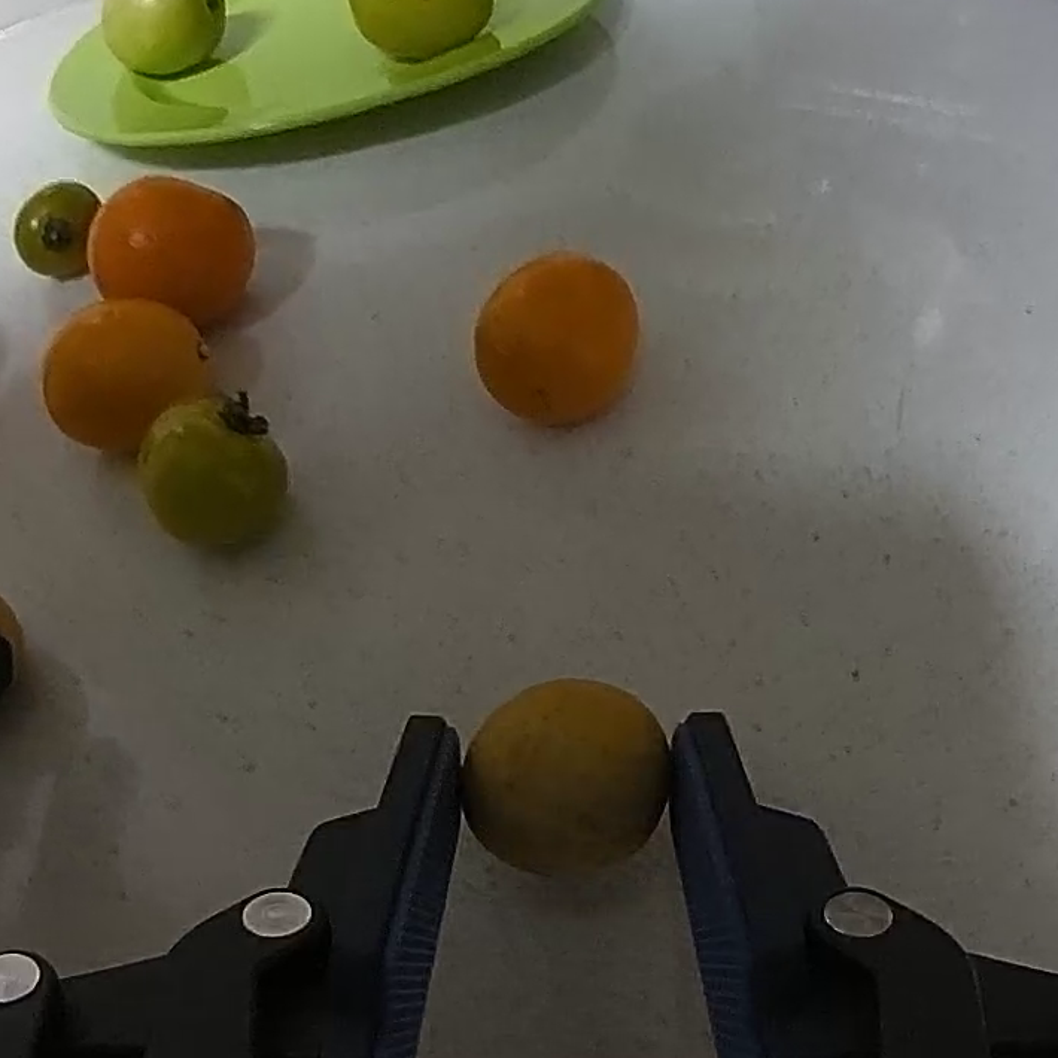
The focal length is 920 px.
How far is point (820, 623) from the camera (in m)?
0.15
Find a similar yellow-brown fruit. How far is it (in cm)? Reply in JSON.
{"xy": [561, 771], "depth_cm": 11.0}
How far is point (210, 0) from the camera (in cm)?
28.9
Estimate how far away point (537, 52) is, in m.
0.30
